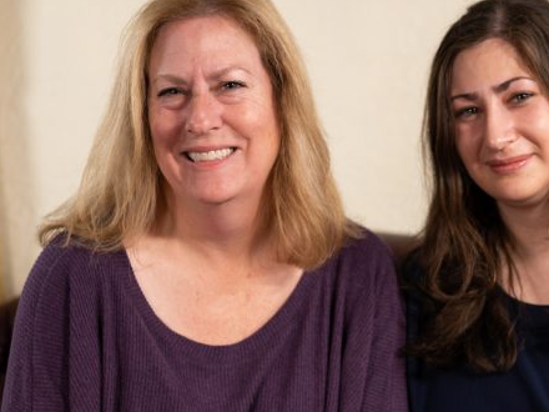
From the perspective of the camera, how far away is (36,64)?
2.43 meters

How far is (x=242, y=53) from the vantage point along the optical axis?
1.65 metres

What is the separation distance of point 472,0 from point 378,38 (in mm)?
245

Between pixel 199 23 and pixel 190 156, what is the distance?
22 cm

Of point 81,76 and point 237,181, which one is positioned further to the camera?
point 81,76

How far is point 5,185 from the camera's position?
2466 mm

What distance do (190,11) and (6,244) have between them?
1057mm

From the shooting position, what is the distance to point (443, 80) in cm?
167

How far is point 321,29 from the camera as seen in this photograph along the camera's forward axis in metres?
2.38

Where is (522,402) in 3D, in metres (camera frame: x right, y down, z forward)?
(0.40, 0.32, 1.58)

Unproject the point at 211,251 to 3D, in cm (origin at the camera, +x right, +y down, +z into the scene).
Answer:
(-11, 8, 173)

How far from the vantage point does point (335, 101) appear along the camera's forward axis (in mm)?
2415

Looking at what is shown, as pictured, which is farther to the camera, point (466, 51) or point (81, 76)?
point (81, 76)

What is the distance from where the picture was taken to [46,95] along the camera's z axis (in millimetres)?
2436

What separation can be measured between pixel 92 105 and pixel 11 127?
0.20 meters

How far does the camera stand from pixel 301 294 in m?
1.70

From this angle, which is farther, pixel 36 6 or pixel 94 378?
pixel 36 6

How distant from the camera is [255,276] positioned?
1.73m

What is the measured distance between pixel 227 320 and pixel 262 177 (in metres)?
0.25

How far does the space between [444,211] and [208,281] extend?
436 millimetres

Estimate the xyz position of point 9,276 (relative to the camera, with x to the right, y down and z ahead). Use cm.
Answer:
(-65, 17, 249)
